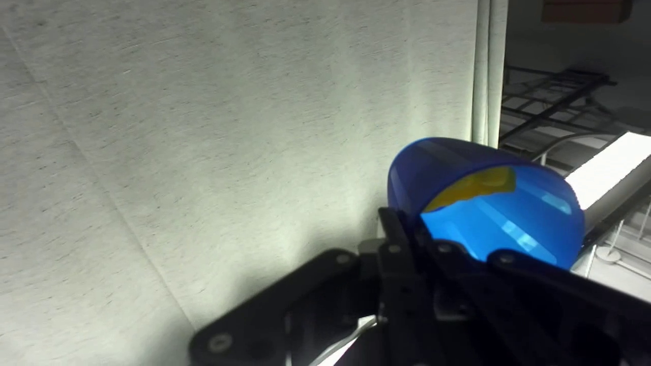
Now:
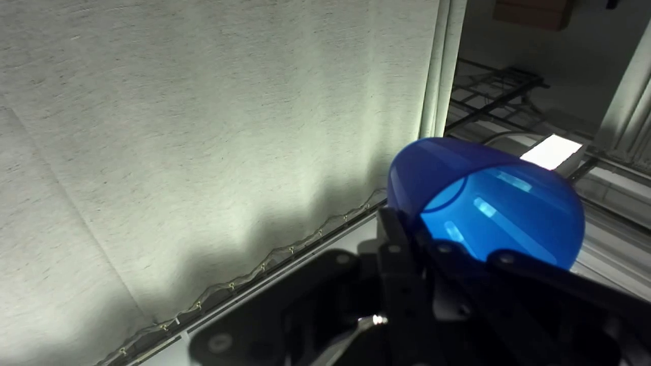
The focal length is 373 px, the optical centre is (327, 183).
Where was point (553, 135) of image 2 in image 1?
[628, 133]
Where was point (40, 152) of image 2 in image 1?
[100, 181]
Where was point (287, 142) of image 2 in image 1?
[331, 159]
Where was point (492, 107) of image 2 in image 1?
[552, 111]
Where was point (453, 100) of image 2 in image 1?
[508, 109]
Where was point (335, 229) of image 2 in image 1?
hidden
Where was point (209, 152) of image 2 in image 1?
[254, 173]
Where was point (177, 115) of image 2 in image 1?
[221, 137]
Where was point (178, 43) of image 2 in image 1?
[219, 69]
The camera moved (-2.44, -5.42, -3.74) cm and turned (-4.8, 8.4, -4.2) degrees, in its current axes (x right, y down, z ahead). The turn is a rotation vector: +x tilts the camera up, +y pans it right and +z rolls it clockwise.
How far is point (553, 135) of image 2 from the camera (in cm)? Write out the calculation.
In image 1: (628, 133)
Lens distortion: small
Without the rotation = (628, 133) rotated by (4.8, -8.4, 4.2) degrees = (553, 126)
Disparity in y = 126 - 135 = -9 px, too small to triangulate
Estimated depth ≈ 240.6 cm
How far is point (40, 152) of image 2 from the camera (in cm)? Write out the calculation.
In image 1: (100, 181)
Lens distortion: small
Without the rotation = (100, 181) rotated by (4.8, -8.4, 4.2) degrees = (17, 127)
Disparity in y = 127 - 152 = -25 px
Pixels from centre = 127 - 183 = -56 px
Depth = (focal length · move down - pixels from centre · move ahead) / disparity = (373 · (-5.42) - (-56) · (-3.74)) / (-25) = (-2021.66 - 209.44) / (-25) = -2231.1 / (-25) = 89.2 cm
